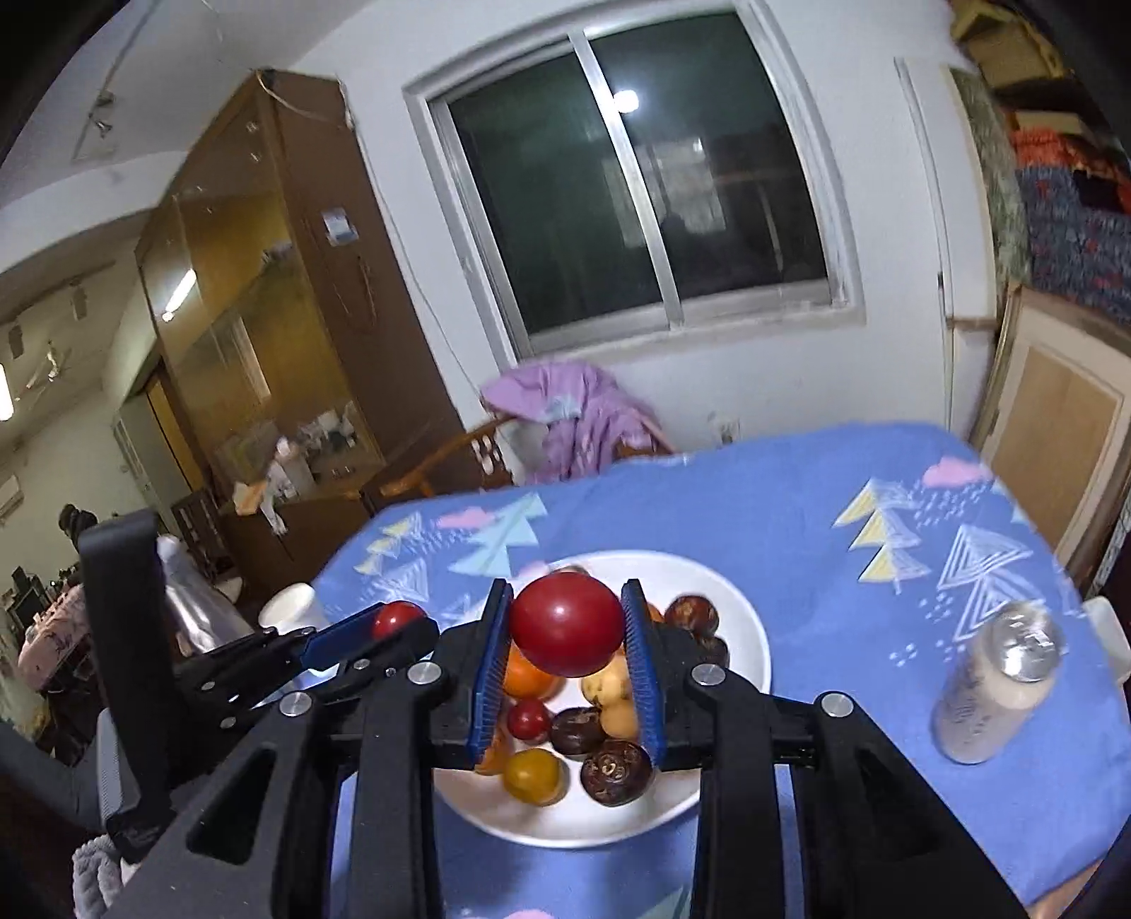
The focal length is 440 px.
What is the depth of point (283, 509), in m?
1.221
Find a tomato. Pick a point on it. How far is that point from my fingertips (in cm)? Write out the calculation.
Where the fingertips would meet: pixel (572, 602), depth ≈ 12.9 cm
Tomato: pixel (567, 620), depth ≈ 10.5 cm
Ahead = object depth - fingertip depth = 10.5 - 12.9 = -2.4 cm
Right of the fingertips ≈ -0.1 cm
Down from the fingertips ≈ -0.2 cm
Straight-line distance = √(ahead² + right² + down²) = √((-2.4)² + (-0.1)² + (-0.2)²) = 2.4 cm
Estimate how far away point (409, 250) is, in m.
1.247
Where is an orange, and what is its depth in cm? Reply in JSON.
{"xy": [524, 681], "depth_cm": 28.4}
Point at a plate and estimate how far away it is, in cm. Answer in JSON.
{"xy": [575, 821], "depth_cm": 20.2}
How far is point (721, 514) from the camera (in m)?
0.426
